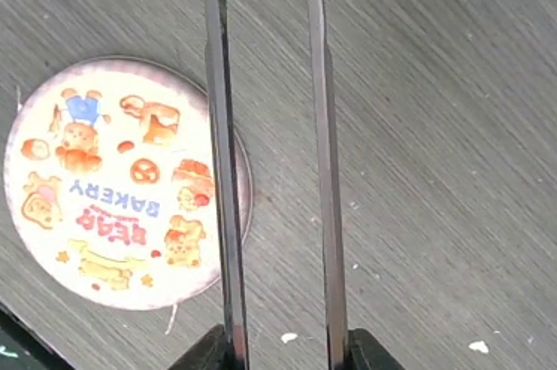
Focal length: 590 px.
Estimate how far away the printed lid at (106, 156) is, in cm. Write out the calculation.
Real size ≈ 13.1 cm
Endpoints: (99, 59), (119, 307)
Size in the image = √((119 - 99)² + (307 - 59)²) = 249 px
Depth = focal length × real size / size in the image = 590 × 13.1 / 249 = 31.0 cm
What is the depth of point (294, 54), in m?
0.289
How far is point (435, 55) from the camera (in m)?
0.282
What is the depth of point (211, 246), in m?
0.311
